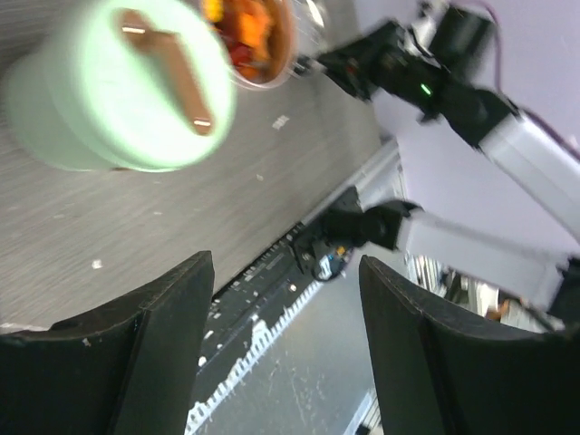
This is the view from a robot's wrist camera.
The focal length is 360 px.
Which side should I shove the round pale green lid from, right or left, so it slides out of the frame across the more distant side edge? Answer in JSON. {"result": "left"}
To push the round pale green lid off the nearer of the photo's left and right edges, which side of it do I poke, left or right? Answer in JSON. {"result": "right"}
